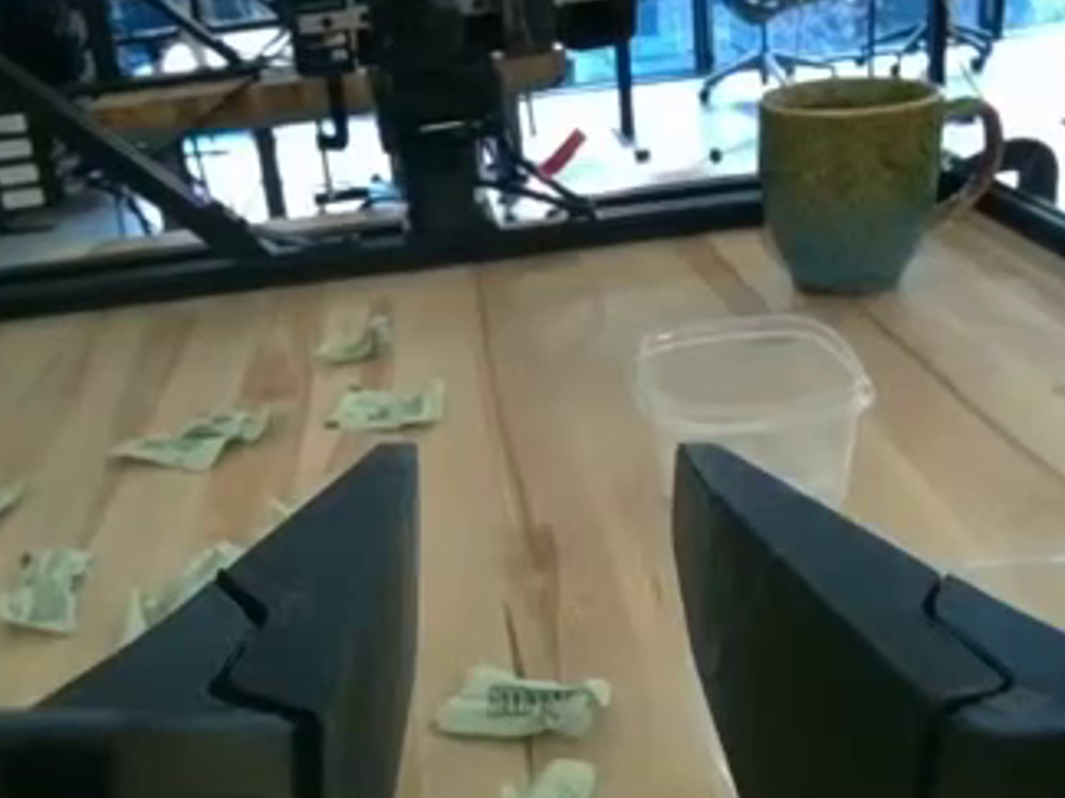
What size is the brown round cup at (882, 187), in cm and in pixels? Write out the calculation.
Physical size ~ 12.4 cm
Edge pixels: (882, 80), (882, 290)
Size in the image = 290 - 80 = 210 px
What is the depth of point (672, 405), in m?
0.427
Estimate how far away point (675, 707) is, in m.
0.331
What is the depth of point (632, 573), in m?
0.400
